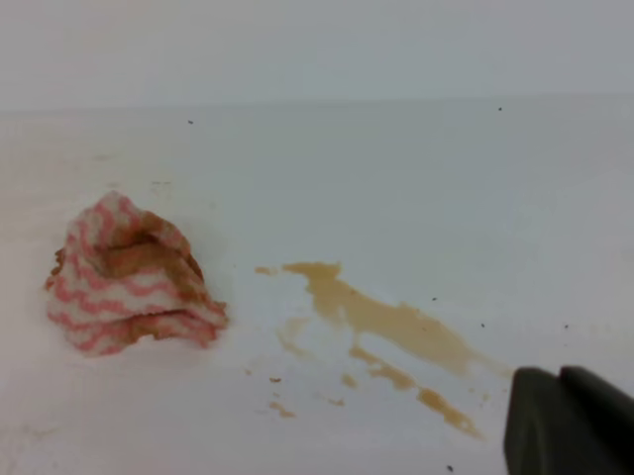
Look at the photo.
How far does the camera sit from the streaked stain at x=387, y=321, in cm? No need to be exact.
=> I'd estimate 41cm.
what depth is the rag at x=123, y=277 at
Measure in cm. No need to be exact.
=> It's 36cm away.
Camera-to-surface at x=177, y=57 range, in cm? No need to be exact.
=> Estimated at 61cm.
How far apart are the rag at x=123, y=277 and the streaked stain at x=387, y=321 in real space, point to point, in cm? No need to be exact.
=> I'd say 18cm.
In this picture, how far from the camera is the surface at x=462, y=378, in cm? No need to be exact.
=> Around 38cm.
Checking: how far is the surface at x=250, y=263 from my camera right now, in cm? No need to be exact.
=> About 45cm.
